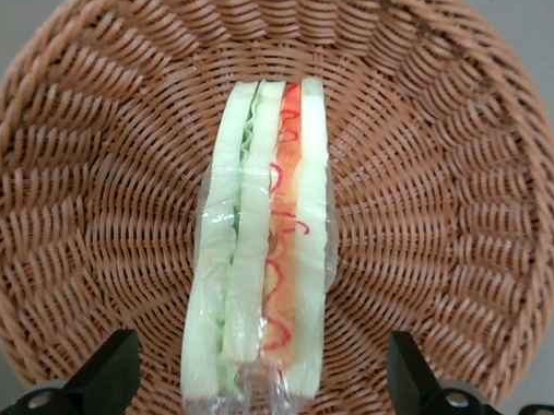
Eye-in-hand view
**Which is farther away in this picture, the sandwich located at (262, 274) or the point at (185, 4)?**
the point at (185, 4)

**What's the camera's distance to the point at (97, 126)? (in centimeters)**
approx. 23.8 cm

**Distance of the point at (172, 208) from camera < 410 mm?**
yes

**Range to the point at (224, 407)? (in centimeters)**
approx. 13.5 cm

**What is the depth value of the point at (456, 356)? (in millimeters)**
approx. 233 mm

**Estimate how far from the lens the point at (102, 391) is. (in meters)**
approx. 0.124 m

